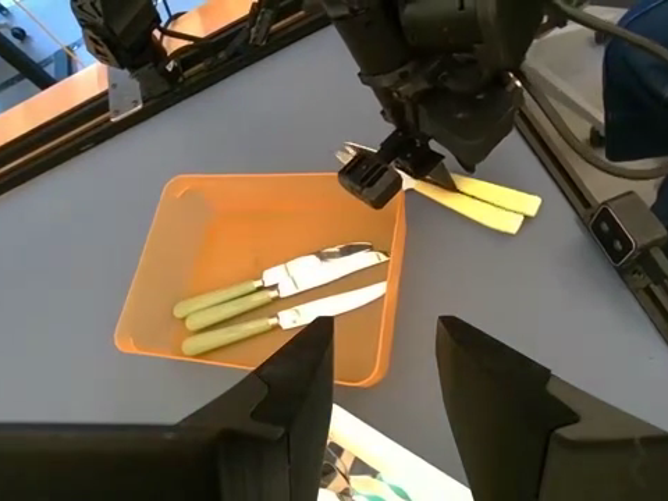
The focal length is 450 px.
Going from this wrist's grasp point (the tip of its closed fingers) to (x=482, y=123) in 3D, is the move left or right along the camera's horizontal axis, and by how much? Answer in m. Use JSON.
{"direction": "right", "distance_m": 0.092}

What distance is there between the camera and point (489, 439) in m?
0.07

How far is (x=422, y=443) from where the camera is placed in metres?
0.37

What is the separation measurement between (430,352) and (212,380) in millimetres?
217

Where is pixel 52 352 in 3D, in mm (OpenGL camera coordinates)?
(-325, -118, -521)

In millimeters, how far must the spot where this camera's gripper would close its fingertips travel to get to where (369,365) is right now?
308

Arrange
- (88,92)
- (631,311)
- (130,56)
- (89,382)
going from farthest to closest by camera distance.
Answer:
1. (88,92)
2. (130,56)
3. (89,382)
4. (631,311)

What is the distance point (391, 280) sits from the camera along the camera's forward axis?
1.300 ft

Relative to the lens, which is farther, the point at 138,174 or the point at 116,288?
the point at 138,174

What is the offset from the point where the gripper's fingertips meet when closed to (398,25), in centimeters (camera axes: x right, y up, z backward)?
(3.1, 16.9, -18.9)

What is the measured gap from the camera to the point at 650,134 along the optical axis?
64.5 cm

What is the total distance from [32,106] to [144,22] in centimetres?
31.3

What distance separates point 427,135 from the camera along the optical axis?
1.176 ft

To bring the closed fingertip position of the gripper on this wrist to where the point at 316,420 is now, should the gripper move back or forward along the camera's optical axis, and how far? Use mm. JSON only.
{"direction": "back", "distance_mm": 32}

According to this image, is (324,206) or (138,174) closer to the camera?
(324,206)

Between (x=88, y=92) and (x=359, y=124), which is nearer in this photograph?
(x=359, y=124)

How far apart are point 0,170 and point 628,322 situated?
81.5 cm

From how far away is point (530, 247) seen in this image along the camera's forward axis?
1.329ft

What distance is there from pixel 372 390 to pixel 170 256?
246mm

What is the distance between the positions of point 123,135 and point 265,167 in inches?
9.63

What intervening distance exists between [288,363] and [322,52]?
0.57 metres

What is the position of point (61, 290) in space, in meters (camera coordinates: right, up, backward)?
(-0.334, -0.049, -0.555)

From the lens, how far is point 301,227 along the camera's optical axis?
0.48 metres

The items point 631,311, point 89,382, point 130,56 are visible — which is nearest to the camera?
point 631,311

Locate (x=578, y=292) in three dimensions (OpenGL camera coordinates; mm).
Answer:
(208, -36, -378)

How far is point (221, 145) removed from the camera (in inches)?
22.37

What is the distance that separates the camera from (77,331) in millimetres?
523
